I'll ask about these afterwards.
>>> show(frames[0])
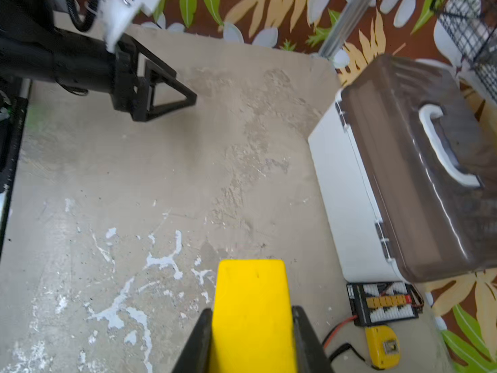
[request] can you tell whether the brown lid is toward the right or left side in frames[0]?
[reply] right
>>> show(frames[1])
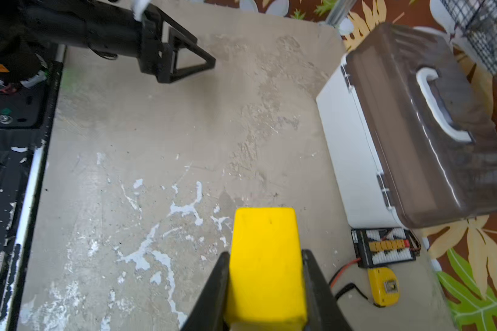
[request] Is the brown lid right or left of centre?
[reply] right
